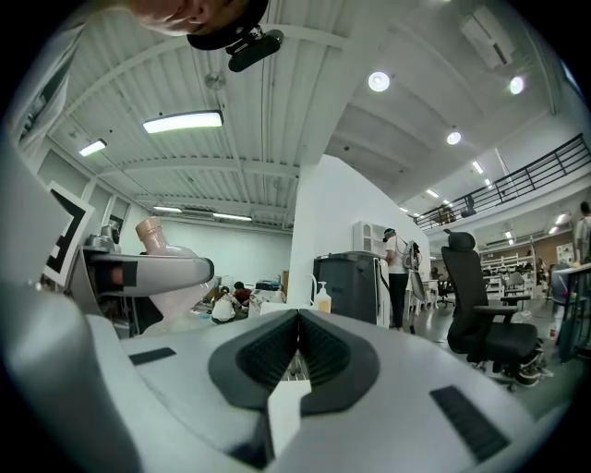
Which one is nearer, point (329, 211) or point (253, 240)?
point (329, 211)

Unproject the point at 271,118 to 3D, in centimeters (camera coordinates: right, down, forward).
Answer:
(-35.2, -151.2, 139.5)

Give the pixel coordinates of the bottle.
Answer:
(158, 241)

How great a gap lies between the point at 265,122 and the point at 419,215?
753.8cm

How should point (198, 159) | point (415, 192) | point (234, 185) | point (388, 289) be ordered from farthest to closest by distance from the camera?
point (415, 192), point (234, 185), point (198, 159), point (388, 289)

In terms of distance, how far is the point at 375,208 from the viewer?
3072 mm

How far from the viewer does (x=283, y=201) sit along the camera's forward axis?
3.59 m

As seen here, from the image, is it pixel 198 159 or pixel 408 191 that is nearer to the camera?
pixel 198 159

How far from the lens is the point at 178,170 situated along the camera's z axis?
7.402 feet

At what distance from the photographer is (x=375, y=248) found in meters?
2.59

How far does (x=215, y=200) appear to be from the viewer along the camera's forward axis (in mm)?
3552

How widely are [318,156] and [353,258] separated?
1432 mm

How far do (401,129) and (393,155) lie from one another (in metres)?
1.28

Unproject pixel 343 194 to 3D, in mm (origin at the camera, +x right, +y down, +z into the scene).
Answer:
(957, -997, 2891)

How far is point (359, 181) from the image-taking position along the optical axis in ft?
10.38

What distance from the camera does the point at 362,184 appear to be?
3166mm

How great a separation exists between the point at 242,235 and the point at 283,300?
135.27 inches

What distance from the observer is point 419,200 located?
18.068 ft
